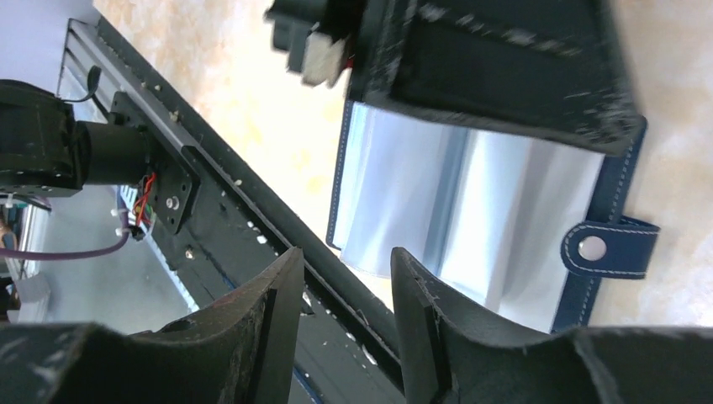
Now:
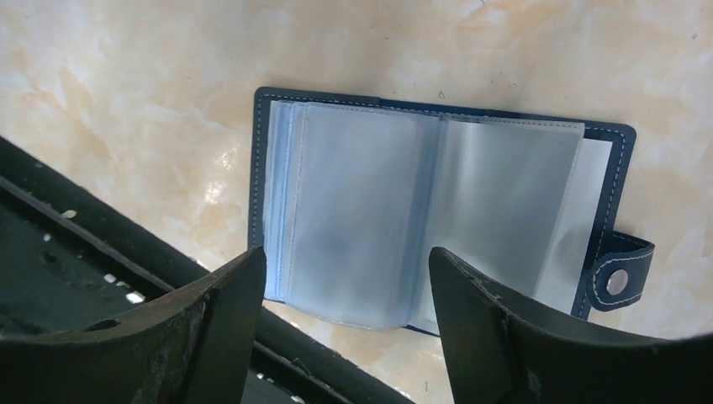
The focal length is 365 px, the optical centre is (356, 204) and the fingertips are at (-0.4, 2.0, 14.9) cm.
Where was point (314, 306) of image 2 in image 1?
[369, 268]
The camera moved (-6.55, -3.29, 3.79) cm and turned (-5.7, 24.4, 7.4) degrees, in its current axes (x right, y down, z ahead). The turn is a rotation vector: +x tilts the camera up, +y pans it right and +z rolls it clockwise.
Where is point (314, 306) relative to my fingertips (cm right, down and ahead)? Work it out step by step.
In image 1: (369, 268)
Lens distortion: small
With the camera's turn undone = (369, 268) rotated by (5.7, -24.4, -7.4) degrees = (214, 242)
Disparity in x = 214 − 314 = -100 px
Pixels from centre = 214 − 356 = -142 px
Depth = (focal length × move right − pixels from centre × move ahead) ÷ disparity = (365 × (-6.55) − (-142) × 3.79) ÷ (-100) = (-2390.75 − (-538.18)) ÷ (-100) = -1852.57 ÷ (-100) = 18.5 cm
Right of the camera = (x − centre x) × depth ÷ focal length = (314 − 356) × 18.5 ÷ 365 = -2.1 cm
Down from the camera = (y − centre y) × depth ÷ focal length = (306 − 204) × 18.5 ÷ 365 = 5.2 cm
From the fingertips = (right, down, depth) − fingertips = (-2.1, 5.2, 18.5) − (-0.4, 2.0, 14.9) = (-1.7, 3.2, 3.6) cm
Between the fingers? no
